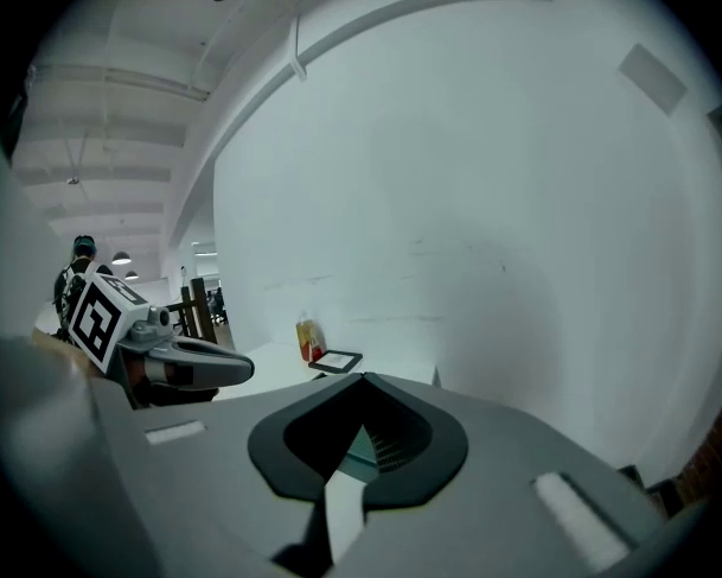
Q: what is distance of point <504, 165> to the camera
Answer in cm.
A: 29.9
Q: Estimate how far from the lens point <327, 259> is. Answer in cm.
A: 58.7
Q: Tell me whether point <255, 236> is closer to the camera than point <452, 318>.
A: No.
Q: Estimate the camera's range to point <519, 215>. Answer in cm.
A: 30.8
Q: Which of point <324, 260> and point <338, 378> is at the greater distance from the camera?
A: point <324, 260>
